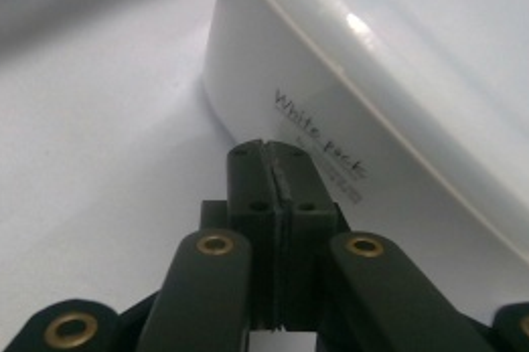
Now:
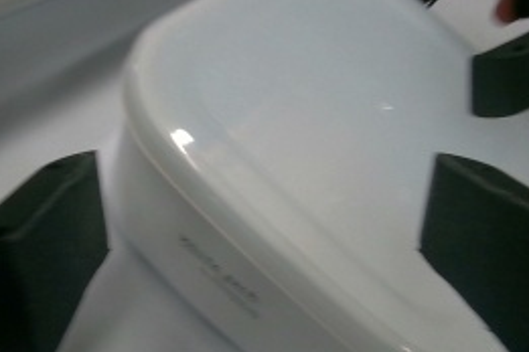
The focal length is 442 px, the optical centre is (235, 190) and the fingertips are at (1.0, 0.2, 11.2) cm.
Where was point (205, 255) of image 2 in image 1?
[303, 117]
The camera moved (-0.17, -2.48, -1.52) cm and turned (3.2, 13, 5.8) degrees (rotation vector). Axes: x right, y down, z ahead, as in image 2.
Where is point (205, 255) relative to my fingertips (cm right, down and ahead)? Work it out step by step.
In image 1: (303, 117)
Lens distortion: small
With the camera's turn undone = (303, 117) rotated by (-3.2, -13, -5.8) degrees = (196, 141)
Disparity in y = 141 − 255 = -114 px
Pixels from centre = 141 − 190 = -49 px
Depth = (focal length × move down − pixels from centre × move ahead) / disparity = (442 × (-2.48) − (-49) × (-1.52)) / (-114) = (-1096.16 − 74.48) / (-114) = -1170.64 / (-114) = 10.3 cm
Right of the camera = (x − centre x) × depth / focal length = (205 − 235) × 10.3 / 442 = -0.7 cm
Down from the camera = (y − centre y) × depth / focal length = (255 − 190) × 10.3 / 442 = 1.5 cm
Offset = (right, down, depth) − fingertips = (-0.7, 1.5, 10.3) − (1.0, 0.2, 11.2) = (-1.7, 1.3, -0.9) cm
Between the fingers? maybe
